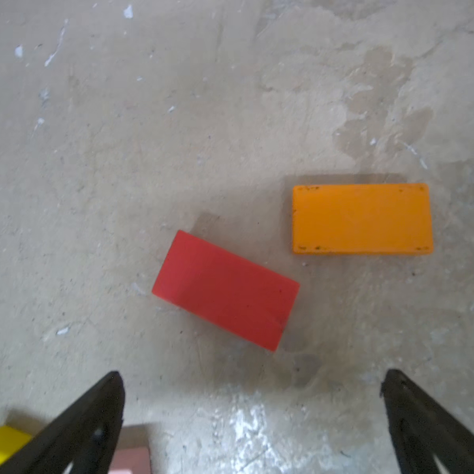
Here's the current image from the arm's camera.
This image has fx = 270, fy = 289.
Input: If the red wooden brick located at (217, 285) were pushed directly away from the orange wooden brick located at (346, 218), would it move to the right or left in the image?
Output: left
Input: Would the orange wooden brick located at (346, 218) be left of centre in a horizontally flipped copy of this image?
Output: yes
